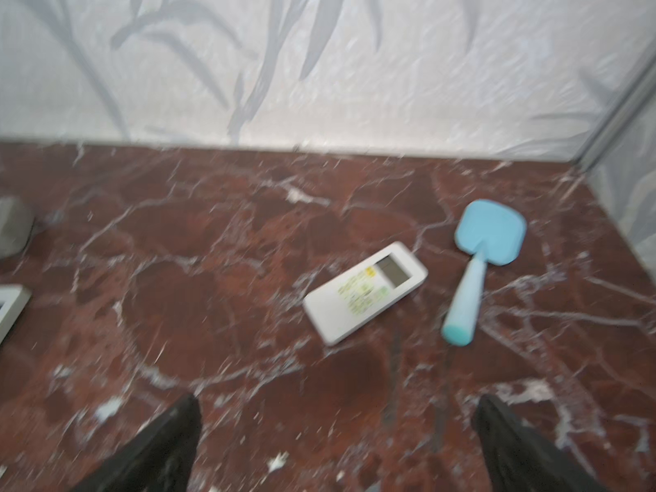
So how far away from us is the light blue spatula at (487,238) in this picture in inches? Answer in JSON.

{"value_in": 13.1}

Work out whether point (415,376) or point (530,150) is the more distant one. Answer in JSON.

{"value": "point (530,150)"}

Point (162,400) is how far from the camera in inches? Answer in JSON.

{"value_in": 9.9}

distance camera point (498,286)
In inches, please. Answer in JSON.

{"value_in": 12.2}

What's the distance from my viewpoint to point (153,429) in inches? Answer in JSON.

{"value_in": 2.9}

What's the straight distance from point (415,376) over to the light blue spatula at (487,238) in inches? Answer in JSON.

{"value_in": 7.2}

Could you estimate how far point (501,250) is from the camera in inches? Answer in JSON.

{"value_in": 12.6}

